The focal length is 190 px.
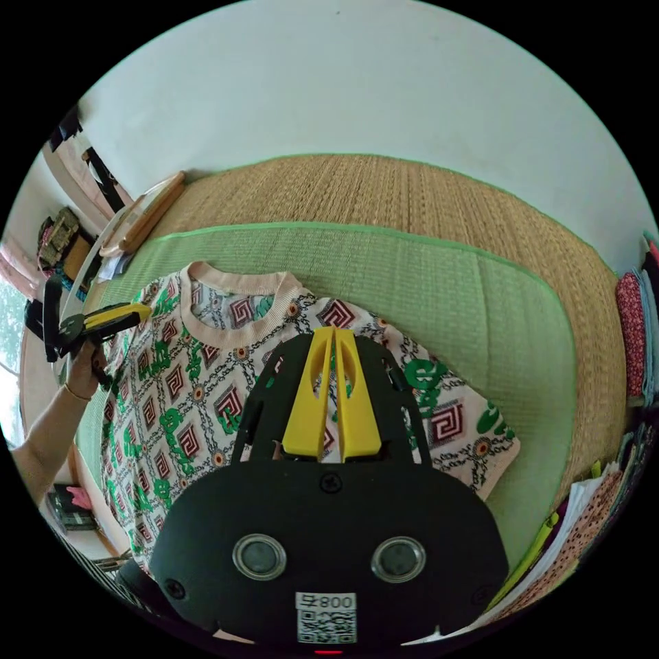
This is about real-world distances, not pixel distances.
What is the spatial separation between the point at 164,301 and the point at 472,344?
504mm

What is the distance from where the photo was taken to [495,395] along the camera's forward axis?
0.573 feet

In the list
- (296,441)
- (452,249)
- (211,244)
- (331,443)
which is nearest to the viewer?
(296,441)

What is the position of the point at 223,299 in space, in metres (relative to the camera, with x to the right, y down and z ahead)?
(-0.161, -0.055, 0.259)

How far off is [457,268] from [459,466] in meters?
0.250

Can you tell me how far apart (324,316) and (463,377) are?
17.7cm

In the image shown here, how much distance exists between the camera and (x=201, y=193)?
1.358 feet

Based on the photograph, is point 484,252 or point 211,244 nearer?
point 484,252

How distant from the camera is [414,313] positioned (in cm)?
21.7

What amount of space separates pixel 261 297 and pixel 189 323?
0.432ft

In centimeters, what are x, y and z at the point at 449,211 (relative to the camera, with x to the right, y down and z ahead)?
(21.5, -22.7, 26.9)

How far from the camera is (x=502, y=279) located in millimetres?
216

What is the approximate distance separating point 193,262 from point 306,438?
1.201 ft

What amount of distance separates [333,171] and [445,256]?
1.025 ft

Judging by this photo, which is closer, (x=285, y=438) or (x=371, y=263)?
(x=285, y=438)

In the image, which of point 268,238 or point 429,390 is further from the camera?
point 268,238

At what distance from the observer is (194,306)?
26.6 centimetres

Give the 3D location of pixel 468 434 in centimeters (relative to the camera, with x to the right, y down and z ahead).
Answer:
(15.1, 10.7, 16.5)

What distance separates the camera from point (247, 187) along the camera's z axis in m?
0.364

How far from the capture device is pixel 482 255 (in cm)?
23.2

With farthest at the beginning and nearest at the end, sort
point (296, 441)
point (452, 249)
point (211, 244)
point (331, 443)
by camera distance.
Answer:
point (211, 244), point (452, 249), point (331, 443), point (296, 441)

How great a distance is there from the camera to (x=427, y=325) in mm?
211

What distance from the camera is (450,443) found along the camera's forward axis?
0.163 meters
